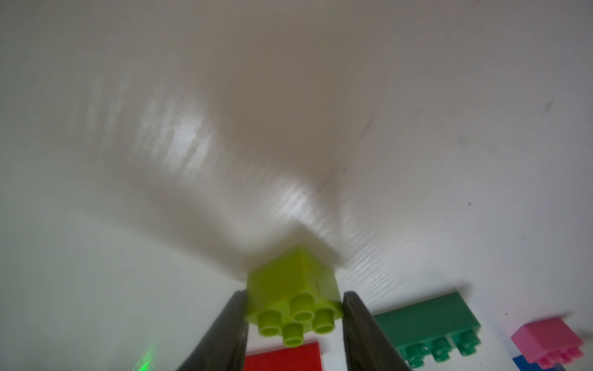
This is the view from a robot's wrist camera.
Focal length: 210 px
Measuring horizontal pixel position from the image's left edge, is the green brick at column 293, row 292 nearer to that edge than the pink block at column 536, row 338?
Yes
After a quarter turn clockwise, is the pink block at column 536, row 338 above or below the green brick at column 293, row 292?
Below
